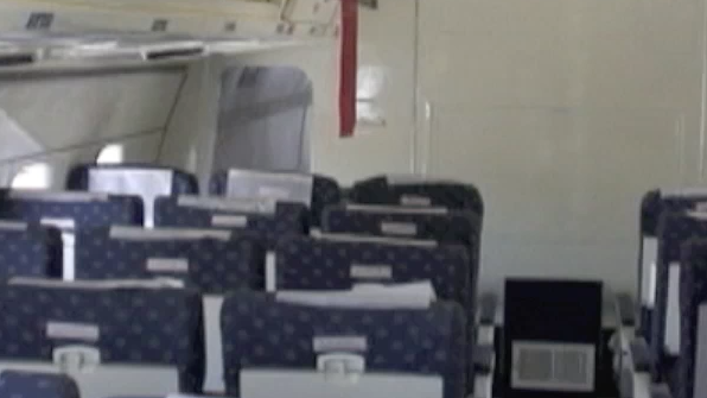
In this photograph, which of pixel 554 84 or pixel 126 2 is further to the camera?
pixel 554 84

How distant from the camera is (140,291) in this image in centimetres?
437

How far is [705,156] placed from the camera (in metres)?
11.2

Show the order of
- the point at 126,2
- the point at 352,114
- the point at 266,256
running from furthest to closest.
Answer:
the point at 352,114
the point at 266,256
the point at 126,2

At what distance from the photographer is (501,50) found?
11309mm

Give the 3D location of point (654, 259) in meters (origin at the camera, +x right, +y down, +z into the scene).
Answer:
(1.55, 0.31, 7.82)

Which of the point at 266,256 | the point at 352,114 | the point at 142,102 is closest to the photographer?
the point at 266,256

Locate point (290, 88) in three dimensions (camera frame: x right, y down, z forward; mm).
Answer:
(-495, -864, 12164)

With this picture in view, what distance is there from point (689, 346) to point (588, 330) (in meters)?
4.74

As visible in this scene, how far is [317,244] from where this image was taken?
5868mm

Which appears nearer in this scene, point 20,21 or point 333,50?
point 20,21

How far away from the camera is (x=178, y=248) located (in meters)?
5.94

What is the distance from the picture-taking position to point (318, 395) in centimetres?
430

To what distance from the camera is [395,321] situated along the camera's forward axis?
4.29 metres

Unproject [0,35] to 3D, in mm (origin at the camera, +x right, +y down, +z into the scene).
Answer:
(-930, -431, 4146)

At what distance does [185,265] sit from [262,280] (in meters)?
0.31

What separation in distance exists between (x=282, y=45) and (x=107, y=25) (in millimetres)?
5647

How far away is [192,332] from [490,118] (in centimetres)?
719

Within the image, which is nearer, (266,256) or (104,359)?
(104,359)

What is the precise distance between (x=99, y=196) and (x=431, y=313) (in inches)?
139

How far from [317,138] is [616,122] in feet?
7.48

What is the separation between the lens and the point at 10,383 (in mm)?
3082

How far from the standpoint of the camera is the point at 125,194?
311 inches
